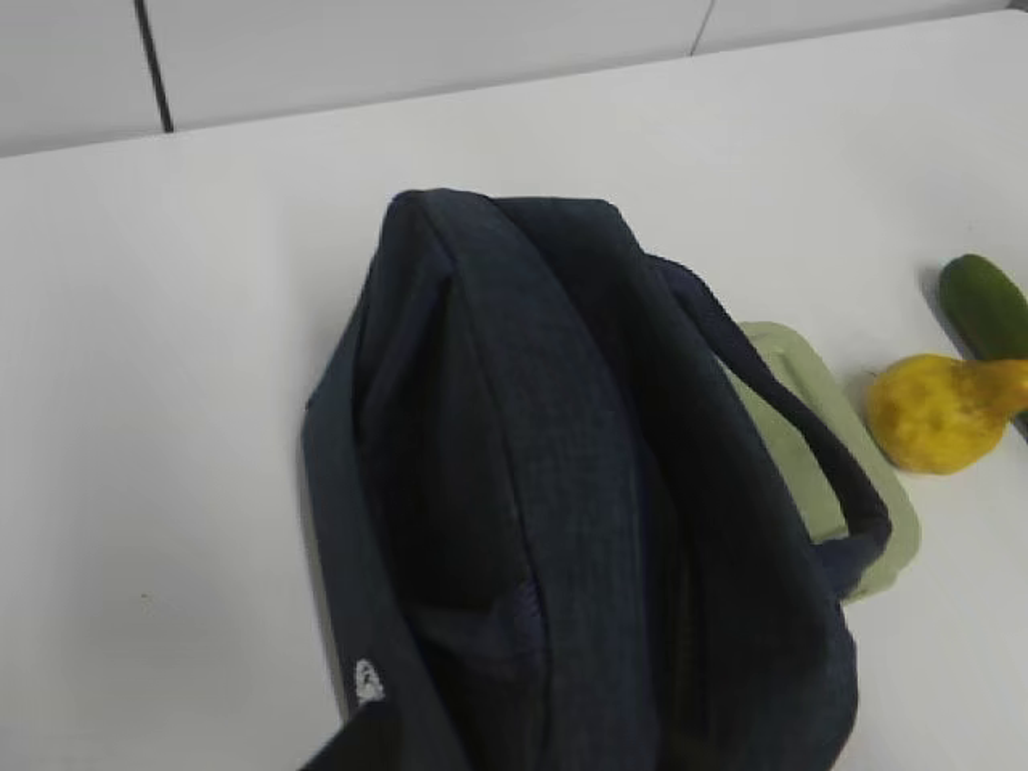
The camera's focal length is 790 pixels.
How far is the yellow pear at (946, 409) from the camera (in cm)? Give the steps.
Physical size: about 6.7 cm
Edges: (946, 357), (946, 473)
Apparent size = 473 - 357 = 116 px
Distance = focal length * physical size / apparent size = 790 * 6.7 / 116 = 45.6 cm
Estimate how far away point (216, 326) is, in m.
0.431
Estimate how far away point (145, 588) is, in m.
0.365
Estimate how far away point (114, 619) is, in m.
0.357
